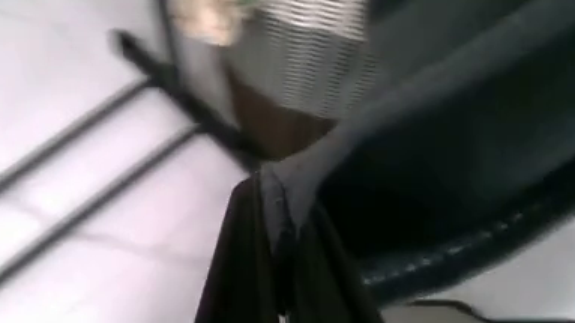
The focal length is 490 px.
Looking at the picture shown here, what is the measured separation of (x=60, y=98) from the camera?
89.6 centimetres

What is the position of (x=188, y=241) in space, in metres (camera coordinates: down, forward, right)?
(0.128, 0.766, -0.158)

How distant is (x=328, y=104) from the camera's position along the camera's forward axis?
26.09 inches

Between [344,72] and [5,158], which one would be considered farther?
[5,158]

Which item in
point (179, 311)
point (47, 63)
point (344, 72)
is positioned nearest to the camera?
point (344, 72)

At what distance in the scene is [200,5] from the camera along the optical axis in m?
0.49

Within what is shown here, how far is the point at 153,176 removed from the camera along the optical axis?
2.676 feet

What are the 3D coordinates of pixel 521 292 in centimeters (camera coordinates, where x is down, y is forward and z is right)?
(19.8, 76.1, 34.9)

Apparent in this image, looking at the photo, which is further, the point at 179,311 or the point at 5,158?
the point at 5,158

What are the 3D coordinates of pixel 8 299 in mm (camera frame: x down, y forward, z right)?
(213, 697, -432)

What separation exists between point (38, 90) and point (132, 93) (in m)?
0.19

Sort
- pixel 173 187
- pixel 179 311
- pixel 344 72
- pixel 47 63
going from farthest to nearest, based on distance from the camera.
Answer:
pixel 47 63, pixel 173 187, pixel 179 311, pixel 344 72

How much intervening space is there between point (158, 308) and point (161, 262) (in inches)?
2.92

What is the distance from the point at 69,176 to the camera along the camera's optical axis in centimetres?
80.8

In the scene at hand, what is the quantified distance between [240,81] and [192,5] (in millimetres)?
229

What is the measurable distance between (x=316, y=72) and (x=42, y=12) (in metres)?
0.70

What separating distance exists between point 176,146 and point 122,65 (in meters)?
0.23

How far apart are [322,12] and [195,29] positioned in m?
0.13

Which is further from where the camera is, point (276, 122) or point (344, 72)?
point (276, 122)

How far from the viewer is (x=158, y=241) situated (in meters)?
0.76

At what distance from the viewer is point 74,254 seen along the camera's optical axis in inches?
29.04

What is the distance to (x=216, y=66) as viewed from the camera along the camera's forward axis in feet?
3.04

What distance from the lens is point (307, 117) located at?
0.70 m
